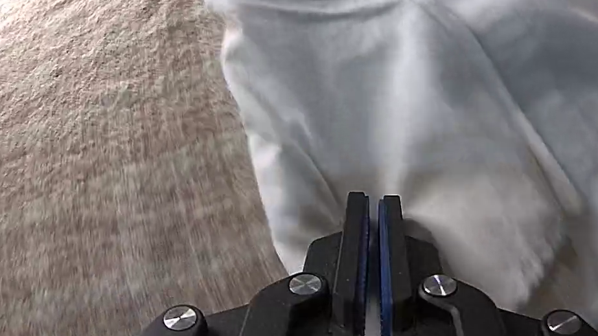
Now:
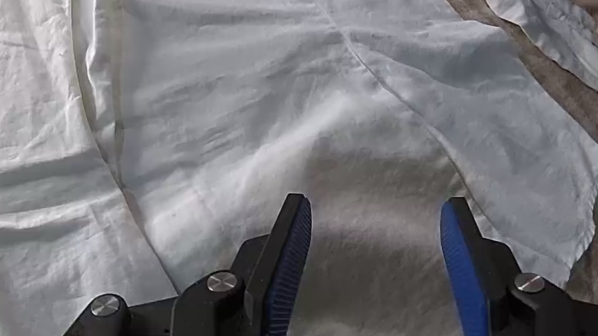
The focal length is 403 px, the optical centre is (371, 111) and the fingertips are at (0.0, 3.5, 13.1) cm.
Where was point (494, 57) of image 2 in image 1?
out of view
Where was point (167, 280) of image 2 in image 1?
[476, 44]
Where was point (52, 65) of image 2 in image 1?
out of view
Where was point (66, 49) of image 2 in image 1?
out of view
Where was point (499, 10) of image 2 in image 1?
out of view
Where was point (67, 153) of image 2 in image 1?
out of view
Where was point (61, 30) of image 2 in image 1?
out of view
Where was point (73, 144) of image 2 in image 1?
out of view
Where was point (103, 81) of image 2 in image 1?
out of view
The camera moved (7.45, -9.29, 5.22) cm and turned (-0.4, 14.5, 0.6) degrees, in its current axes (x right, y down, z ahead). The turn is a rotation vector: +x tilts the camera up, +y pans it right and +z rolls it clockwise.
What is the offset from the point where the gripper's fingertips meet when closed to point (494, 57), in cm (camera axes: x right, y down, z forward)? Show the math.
In image 1: out of view, so can't triangulate
Depth by eye ~ 25.8 cm
Right of the camera ~ 8.1 cm
Down from the camera ~ -3.6 cm
From the fingertips = (right, down, depth) - fingertips = (8.1, -3.6, 25.8) - (0.0, 3.5, 13.1) = (8.1, -7.1, 12.7) cm
Between the fingers? no
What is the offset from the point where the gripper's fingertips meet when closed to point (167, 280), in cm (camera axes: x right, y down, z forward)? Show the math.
In image 1: (476, 44)
Lens distortion: too large to triangulate
Depth by eye ~ 11.8 cm
Right of the camera ~ -7.1 cm
Down from the camera ~ 5.9 cm
From the fingertips = (right, down, depth) - fingertips = (-7.1, 5.9, 11.8) - (0.0, 3.5, 13.1) = (-7.1, 2.4, -1.3) cm
Between the fingers? no
